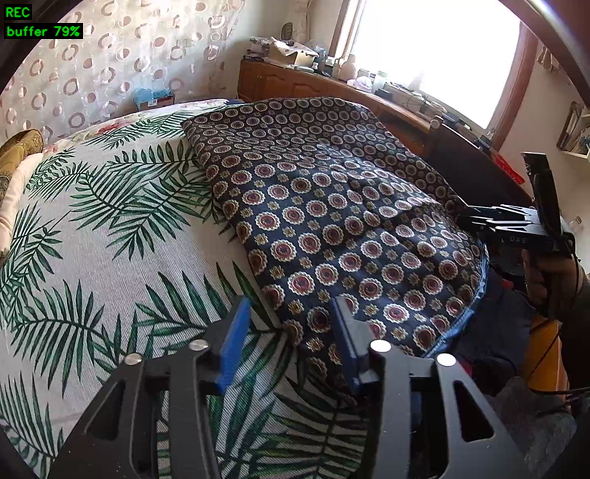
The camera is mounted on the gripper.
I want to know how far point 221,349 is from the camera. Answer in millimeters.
71
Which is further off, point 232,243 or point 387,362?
point 232,243
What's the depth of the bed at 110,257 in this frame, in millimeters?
120
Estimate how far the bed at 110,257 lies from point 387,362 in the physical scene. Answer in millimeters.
167
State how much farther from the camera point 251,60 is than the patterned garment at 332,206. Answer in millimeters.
1317
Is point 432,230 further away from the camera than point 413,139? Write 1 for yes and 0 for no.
0
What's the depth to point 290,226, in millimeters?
147
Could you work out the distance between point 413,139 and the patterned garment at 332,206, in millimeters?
1119
